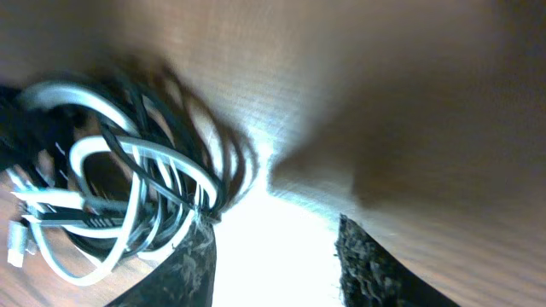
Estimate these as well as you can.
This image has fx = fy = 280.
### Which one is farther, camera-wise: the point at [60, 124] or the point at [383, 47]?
The point at [60, 124].

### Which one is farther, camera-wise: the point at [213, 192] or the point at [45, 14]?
The point at [45, 14].

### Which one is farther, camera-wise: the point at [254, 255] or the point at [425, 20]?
The point at [254, 255].

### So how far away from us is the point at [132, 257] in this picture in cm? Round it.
15 cm.

